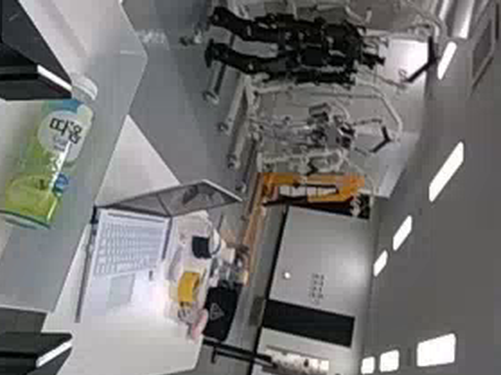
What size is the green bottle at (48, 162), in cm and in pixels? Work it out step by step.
Actual size ~ 19.0 cm
Edges: (20, 225), (86, 79)
Apparent size = sqrt((86 - 20)**2 + (225 - 79)**2) = 160 px
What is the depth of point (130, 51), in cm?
50.6
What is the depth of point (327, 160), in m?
4.935
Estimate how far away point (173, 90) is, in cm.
274.3
